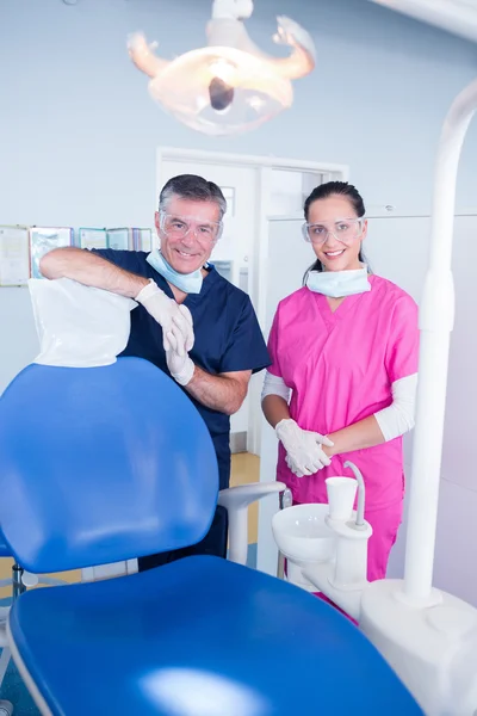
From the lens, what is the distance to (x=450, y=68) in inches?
166

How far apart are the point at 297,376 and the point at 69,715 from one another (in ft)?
2.88

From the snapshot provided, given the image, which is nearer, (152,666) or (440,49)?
(152,666)

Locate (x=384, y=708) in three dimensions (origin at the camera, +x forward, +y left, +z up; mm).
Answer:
(652, -144, -345)

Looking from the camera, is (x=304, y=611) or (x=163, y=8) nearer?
(x=304, y=611)

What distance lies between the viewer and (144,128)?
3.16m

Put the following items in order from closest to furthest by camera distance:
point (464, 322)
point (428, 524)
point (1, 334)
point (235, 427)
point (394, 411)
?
point (428, 524) → point (394, 411) → point (464, 322) → point (1, 334) → point (235, 427)

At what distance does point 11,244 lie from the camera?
295 centimetres

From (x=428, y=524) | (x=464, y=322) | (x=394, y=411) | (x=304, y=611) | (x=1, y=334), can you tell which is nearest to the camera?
(x=428, y=524)

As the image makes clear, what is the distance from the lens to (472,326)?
1.63 metres

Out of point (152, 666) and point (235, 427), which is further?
point (235, 427)

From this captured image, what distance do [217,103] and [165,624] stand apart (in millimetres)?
635

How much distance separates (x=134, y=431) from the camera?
1127 mm

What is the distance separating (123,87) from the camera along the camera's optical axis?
308 centimetres

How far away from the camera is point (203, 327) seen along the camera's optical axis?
1.39 m

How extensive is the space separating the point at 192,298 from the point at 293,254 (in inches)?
27.3

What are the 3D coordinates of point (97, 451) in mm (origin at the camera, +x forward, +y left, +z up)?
(1099, 235, -155)

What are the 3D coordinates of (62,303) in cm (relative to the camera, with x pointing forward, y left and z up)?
(105, 28, 9)

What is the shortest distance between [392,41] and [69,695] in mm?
4058

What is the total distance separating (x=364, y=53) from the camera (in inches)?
149

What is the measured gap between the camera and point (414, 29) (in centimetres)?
399

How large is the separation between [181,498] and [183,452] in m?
0.08

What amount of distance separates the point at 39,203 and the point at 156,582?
234 centimetres
